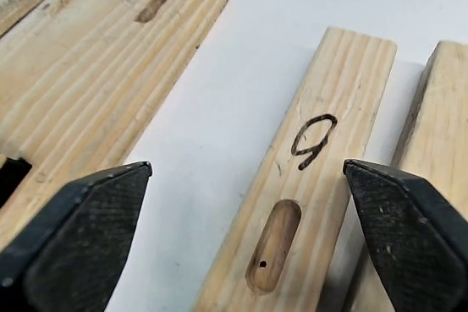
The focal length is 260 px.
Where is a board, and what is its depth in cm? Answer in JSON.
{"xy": [254, 307], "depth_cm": 8.5}
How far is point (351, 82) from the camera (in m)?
0.122
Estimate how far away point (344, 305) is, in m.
0.091
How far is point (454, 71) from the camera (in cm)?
11.3
